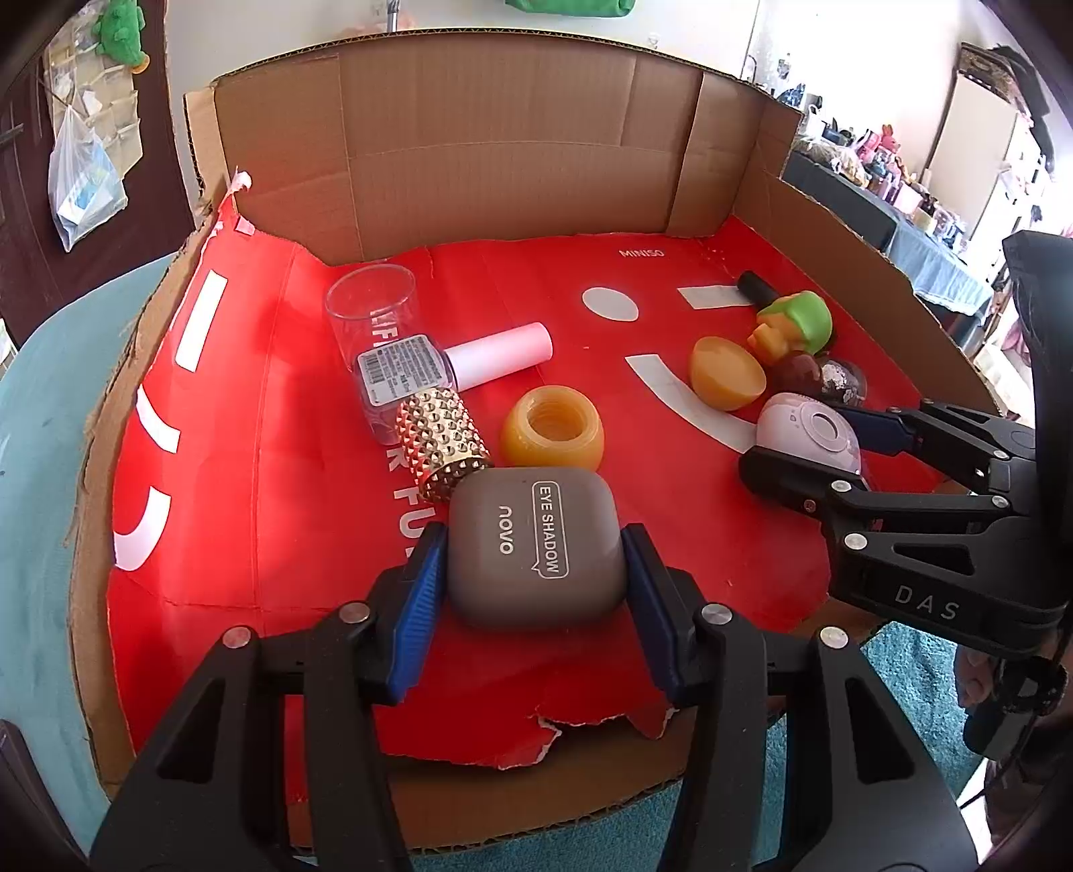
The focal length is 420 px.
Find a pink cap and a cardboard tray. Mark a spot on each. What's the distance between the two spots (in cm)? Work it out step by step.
Pink cap: pixel (497, 355), depth ≈ 15.7 cm
Cardboard tray: pixel (377, 146), depth ≈ 17.1 cm
Difference in the image plane ≈ 14.0 cm
Depth difference = 17.1 - 15.7 = 1.4 cm
Straight-line distance = √(difference in the image plane² + depth difference²) = √(14.0² + 1.4²) = 14.1 cm
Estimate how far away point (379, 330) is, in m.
0.15
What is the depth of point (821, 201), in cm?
81.8
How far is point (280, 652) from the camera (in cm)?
6.4
